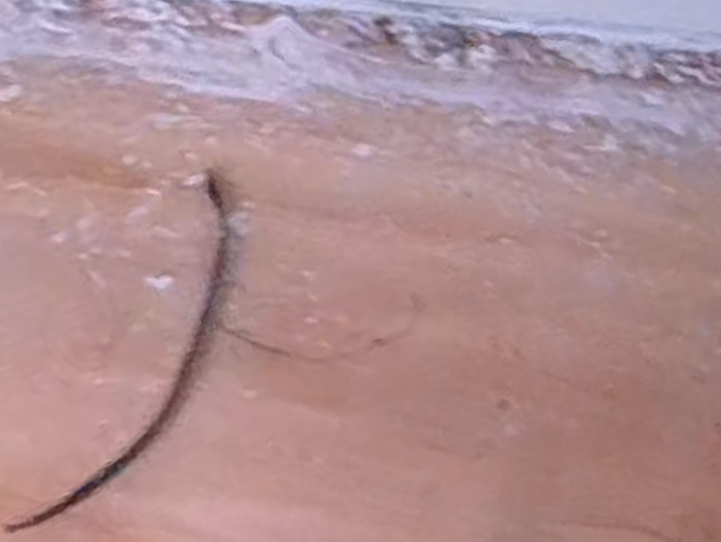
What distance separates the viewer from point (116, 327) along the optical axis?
62.8 cm

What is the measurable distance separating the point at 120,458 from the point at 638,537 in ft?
0.979

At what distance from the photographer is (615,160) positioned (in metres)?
0.690

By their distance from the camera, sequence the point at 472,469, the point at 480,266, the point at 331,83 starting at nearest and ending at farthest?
1. the point at 472,469
2. the point at 480,266
3. the point at 331,83

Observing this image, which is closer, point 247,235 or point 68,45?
point 247,235

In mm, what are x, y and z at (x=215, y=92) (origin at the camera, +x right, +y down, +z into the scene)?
(-113, -143, 776)

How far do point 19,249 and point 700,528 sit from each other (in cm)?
48.5

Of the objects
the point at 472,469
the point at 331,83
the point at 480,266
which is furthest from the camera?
the point at 331,83

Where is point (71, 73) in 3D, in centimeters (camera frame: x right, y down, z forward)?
(-23.2, -16.0, 80.5)

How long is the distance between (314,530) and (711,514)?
0.221m

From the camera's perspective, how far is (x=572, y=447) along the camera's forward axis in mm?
545

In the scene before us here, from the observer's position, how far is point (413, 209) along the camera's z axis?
0.675m

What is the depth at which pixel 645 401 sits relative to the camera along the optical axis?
556 millimetres

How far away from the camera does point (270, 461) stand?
1.836 ft

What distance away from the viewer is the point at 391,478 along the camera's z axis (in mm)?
544

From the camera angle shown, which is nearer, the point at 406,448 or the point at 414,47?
the point at 406,448

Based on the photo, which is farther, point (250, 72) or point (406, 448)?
point (250, 72)

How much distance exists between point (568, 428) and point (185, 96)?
41.6 centimetres

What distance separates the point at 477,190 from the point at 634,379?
0.189 meters

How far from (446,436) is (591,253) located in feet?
0.569

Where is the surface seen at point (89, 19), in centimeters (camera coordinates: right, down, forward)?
(-23.0, -21.7, 85.1)

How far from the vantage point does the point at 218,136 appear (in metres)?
0.743

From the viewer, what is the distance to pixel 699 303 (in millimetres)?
602
